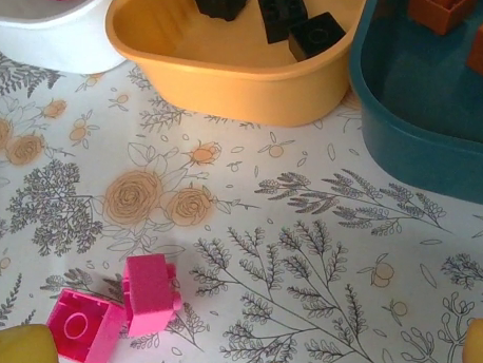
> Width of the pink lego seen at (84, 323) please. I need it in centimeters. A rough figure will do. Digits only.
4
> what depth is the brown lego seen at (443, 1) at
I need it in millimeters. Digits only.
265
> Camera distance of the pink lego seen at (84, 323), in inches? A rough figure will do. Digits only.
8
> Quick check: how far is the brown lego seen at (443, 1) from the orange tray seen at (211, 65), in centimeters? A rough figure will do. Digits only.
16
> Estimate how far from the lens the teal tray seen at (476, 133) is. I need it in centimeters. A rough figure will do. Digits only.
24
